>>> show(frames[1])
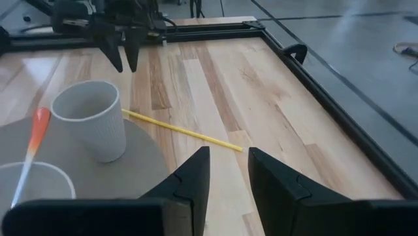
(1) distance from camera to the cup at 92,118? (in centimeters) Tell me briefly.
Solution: I'd estimate 25.4 centimeters.
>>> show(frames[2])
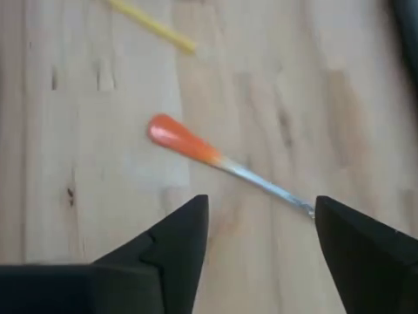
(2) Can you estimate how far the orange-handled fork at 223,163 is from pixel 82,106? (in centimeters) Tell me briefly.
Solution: Just about 10.0 centimeters.
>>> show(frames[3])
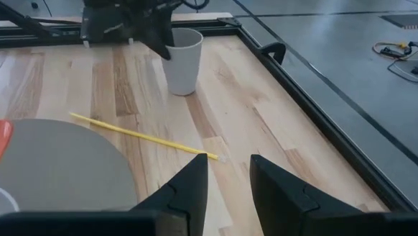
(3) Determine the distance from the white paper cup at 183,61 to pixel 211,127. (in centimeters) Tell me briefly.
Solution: approx 12.4 centimeters
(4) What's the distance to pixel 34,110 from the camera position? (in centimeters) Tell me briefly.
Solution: The depth is 39.9 centimeters.
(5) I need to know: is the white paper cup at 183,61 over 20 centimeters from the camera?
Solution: Yes.
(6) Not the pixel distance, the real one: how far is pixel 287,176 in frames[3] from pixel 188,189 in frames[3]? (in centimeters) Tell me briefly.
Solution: About 3.5 centimeters, straight-line.
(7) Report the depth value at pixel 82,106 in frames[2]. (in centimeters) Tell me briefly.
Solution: Pixel 82,106 in frames[2] sits about 19.2 centimeters away.
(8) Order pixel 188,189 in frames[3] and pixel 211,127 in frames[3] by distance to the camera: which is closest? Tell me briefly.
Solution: Pixel 188,189 in frames[3] is closer.
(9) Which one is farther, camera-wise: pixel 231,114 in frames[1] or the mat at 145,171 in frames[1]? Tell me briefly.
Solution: Pixel 231,114 in frames[1] sits farther back.
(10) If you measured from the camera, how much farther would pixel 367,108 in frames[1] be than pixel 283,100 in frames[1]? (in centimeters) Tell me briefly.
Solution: 136.7 centimeters, approximately.
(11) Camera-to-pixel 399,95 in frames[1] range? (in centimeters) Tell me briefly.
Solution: Its depth is about 198.9 centimeters.
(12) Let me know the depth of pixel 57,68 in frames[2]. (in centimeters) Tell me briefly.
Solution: Its depth is about 19.4 centimeters.
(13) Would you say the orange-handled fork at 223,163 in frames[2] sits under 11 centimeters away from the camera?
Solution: No.
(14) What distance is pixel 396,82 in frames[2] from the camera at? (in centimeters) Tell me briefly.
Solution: The depth is 25.9 centimeters.
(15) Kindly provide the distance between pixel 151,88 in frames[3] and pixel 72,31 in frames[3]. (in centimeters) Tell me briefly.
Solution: Best guess: 29.0 centimeters.
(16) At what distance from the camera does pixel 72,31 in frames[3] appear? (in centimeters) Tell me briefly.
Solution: About 57.8 centimeters from the camera.
